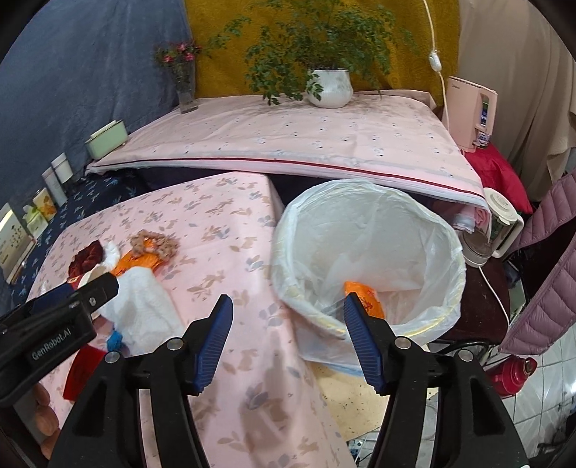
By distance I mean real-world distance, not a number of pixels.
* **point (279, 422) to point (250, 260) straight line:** 7 inches
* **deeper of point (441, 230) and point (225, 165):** point (225, 165)
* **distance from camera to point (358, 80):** 30 inches
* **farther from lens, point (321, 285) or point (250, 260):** point (321, 285)
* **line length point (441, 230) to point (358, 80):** 31 inches
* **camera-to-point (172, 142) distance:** 22 inches
